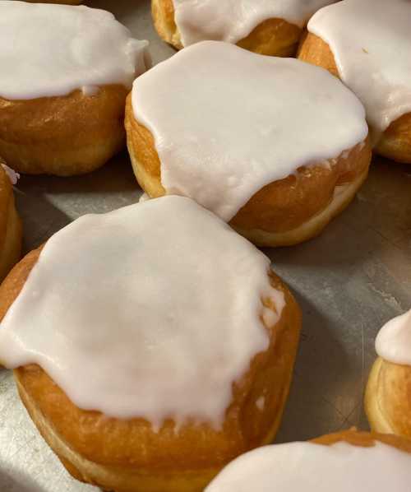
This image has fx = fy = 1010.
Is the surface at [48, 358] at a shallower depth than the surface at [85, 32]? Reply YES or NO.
YES.
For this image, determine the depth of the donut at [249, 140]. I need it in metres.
0.358
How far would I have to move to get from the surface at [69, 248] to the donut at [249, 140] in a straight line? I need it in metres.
0.077
